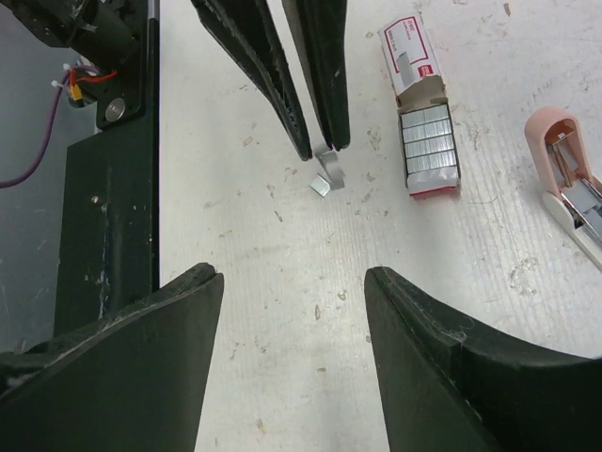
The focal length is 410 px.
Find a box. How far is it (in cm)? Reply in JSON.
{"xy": [419, 88], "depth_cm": 30.9}
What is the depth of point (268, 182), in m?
0.366
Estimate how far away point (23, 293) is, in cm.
46.7
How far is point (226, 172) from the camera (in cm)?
39.0
